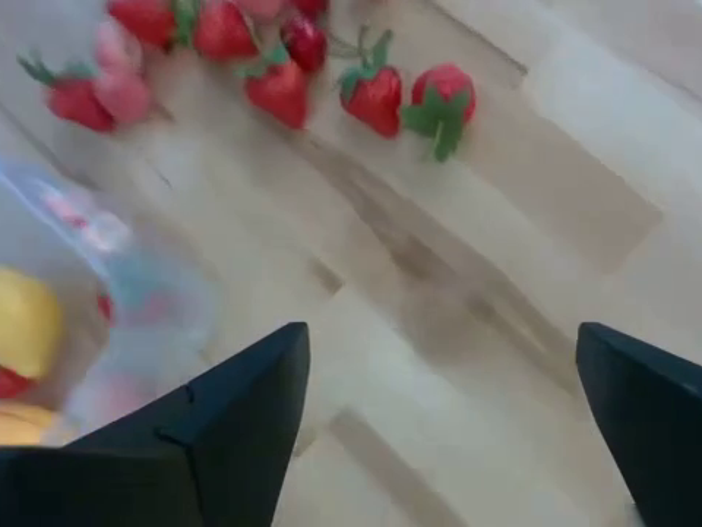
<question>What lateral offset do the fingertips have to make up to be aligned with the loose strawberries (inches)? Use a full sentence.</question>
<answer>The TCP must translate sideways to align with the loose strawberries, by 1.2 inches to the left.</answer>
<question>how far is the tub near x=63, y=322 off the gripper centerline, left or right (inches)? Use a full sentence.</question>
<answer>The left-right offset of the tub with respect to the end effector is 8.6 inches to the left.</answer>
<question>Gripper-frame vertical error to the loose strawberries (inches)? Use a full sentence.</question>
<answer>Aligning the fingers with the loose strawberries, as seen in the wrist camera, takes a vertical move of 2.1 inches up.</answer>
<question>How far ahead of the fingertips is the loose strawberries, measured along the gripper's pointing direction (inches)? Use a full sentence.</question>
<answer>The gripper's remaining advance to be level with the loose strawberries is 5.6 inches.</answer>
